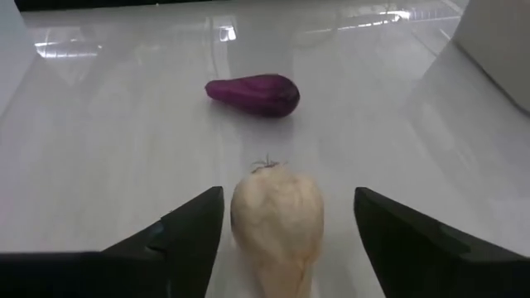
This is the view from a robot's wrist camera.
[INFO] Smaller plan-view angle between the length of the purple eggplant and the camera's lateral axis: 6°
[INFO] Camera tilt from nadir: 38°
